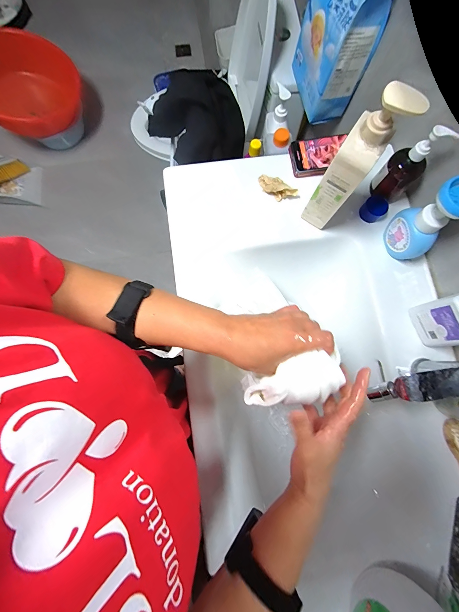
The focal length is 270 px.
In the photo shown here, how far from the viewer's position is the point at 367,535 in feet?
1.55

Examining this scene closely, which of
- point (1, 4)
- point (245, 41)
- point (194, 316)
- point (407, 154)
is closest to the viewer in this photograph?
point (194, 316)

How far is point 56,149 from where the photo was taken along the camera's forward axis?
58.39 inches

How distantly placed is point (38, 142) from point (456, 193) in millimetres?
1829

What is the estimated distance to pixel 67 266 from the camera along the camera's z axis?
275mm

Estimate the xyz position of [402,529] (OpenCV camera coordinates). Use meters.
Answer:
(0.302, 0.389, 0.465)

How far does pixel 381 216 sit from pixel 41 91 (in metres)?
1.78

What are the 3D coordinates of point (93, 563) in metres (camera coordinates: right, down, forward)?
(-0.078, 0.148, 0.154)

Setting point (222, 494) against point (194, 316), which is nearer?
point (194, 316)

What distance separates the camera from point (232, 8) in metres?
1.11

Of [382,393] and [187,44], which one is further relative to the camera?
[187,44]

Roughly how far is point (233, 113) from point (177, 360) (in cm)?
64.6

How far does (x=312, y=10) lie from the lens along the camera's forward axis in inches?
25.74

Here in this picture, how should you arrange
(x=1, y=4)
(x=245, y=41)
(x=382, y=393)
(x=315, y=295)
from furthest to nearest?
(x=1, y=4) > (x=245, y=41) > (x=315, y=295) > (x=382, y=393)

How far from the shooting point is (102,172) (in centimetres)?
148.7

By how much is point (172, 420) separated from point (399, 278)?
53.2cm

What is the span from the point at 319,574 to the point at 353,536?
0.09 meters

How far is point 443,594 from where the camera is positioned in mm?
417

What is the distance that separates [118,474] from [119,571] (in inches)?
2.19

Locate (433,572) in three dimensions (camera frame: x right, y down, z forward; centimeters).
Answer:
(33.3, 43.6, 43.6)

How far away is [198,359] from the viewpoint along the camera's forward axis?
1.642ft

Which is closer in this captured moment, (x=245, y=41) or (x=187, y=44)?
(x=245, y=41)

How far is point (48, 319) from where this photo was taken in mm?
219
